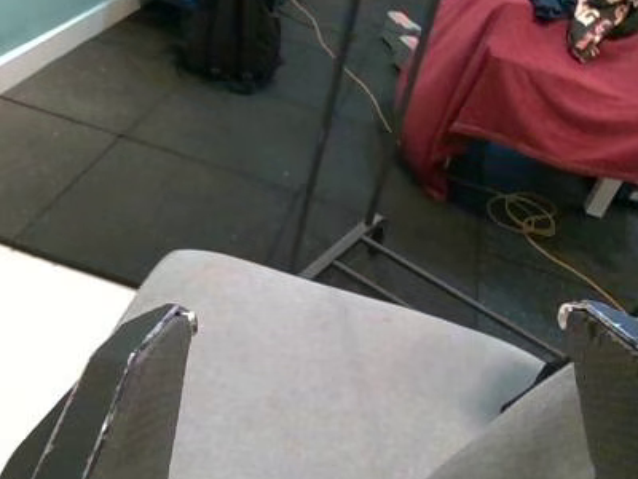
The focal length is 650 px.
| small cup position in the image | no small cup in this image |
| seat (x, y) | column 300, row 404 |
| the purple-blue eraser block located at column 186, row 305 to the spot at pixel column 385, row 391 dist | can't see any purple-blue eraser block |
